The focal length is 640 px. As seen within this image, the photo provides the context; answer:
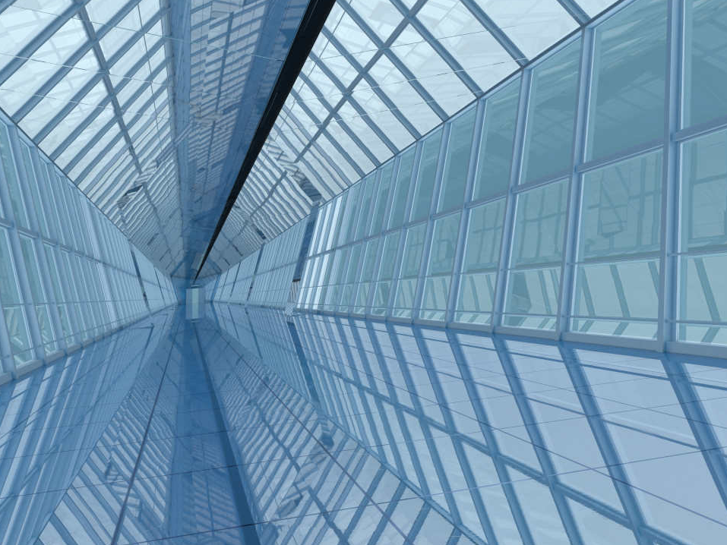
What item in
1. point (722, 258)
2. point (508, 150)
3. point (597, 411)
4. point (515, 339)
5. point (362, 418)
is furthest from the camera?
point (722, 258)

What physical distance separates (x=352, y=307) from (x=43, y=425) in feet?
50.3

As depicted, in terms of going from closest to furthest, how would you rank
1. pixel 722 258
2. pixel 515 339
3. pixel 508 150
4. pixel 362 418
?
pixel 362 418 < pixel 515 339 < pixel 508 150 < pixel 722 258

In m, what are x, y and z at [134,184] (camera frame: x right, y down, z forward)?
(-6.69, -2.47, 18.88)

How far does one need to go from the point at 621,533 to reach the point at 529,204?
3603 centimetres

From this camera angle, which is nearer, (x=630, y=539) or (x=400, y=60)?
(x=630, y=539)

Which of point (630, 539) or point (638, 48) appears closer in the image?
point (630, 539)

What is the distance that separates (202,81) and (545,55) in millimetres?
5864

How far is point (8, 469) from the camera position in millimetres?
4157

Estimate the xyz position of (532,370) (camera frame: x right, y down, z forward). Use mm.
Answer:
(1550, 848, 6487)

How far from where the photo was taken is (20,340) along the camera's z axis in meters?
20.5

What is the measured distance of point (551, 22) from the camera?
8.73 meters

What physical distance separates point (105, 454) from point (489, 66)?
8.50 m

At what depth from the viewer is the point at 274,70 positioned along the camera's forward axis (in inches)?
314

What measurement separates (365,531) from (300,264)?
2333 centimetres

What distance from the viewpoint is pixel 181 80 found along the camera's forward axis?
8.84 meters

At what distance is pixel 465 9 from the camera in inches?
282

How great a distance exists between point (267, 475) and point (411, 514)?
0.97 meters

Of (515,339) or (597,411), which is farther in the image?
(515,339)

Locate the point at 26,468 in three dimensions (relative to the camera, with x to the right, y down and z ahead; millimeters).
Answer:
(-1902, 1051, 4140)

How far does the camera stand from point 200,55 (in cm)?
774

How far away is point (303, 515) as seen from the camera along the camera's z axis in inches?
117

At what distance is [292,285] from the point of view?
26.4 m
